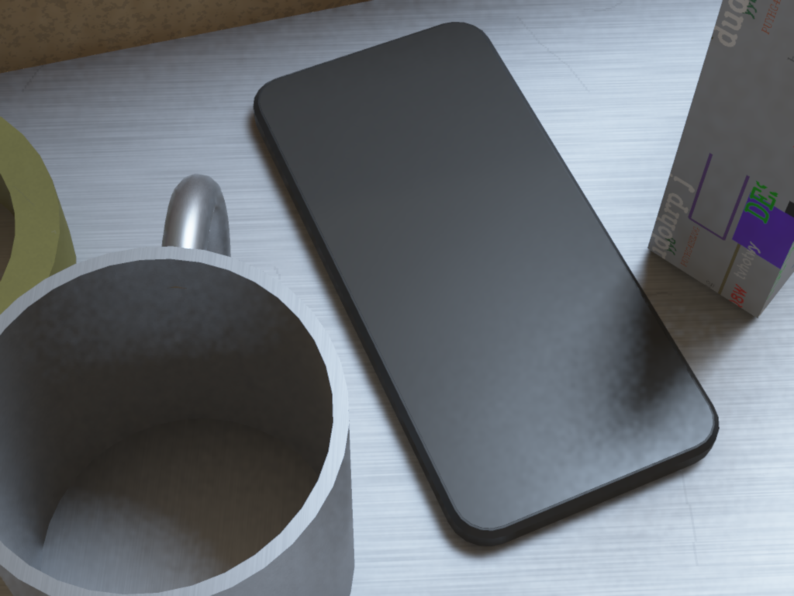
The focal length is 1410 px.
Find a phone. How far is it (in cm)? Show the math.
Position in the image: (481, 284)
Edges: (357, 332), (597, 216)
Span in the image = √((597 - 357)² + (332 - 216)²) = 267 px
Actual span ≈ 7.3 cm
Depth = focal length × actual span / span in the image = 1410 × 7.3 / 267 = 38.6 cm
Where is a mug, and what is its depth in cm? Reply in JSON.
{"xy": [173, 426], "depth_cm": 34.9}
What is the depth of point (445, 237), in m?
0.373
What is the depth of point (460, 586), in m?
0.333
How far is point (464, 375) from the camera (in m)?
0.352
